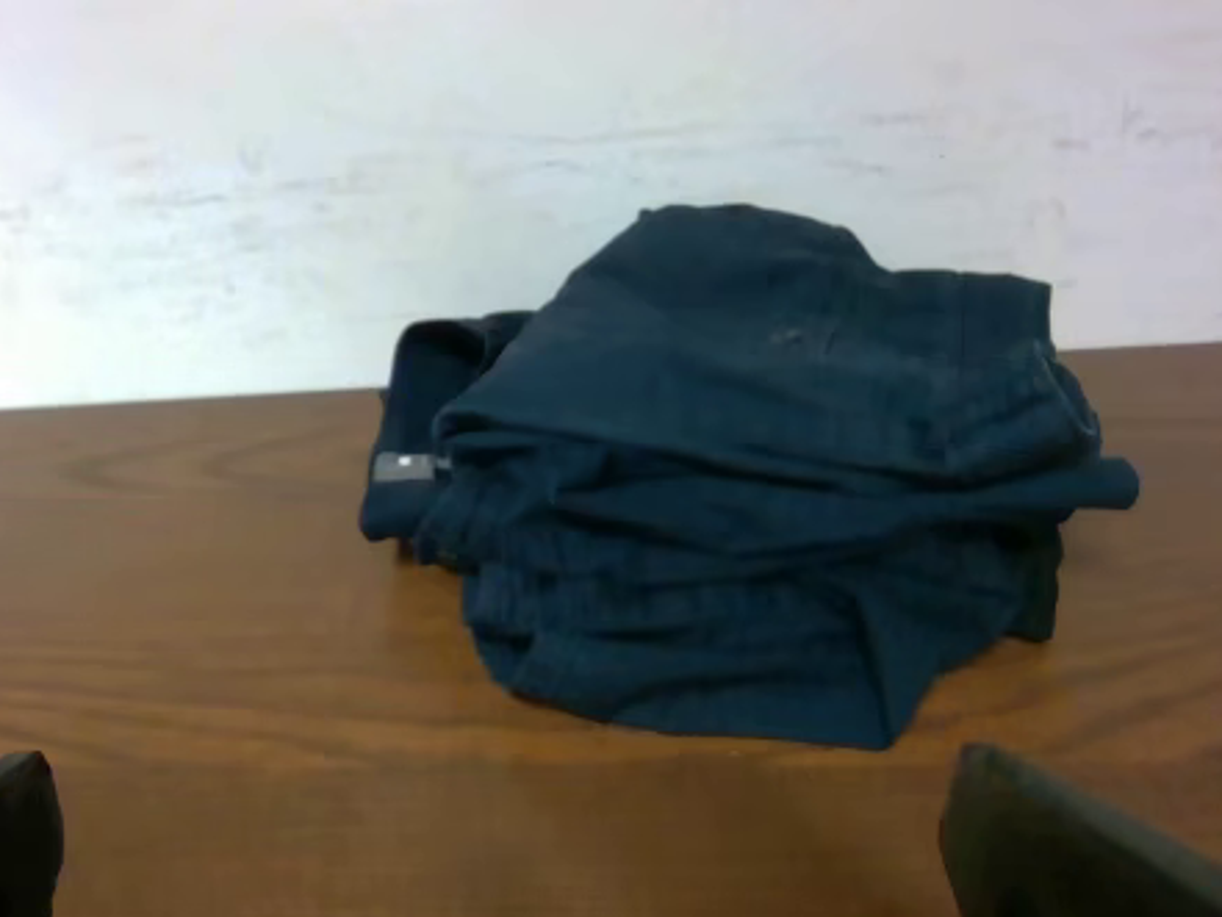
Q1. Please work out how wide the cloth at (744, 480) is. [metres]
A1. 0.313 m

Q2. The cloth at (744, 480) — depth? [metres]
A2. 0.348 m

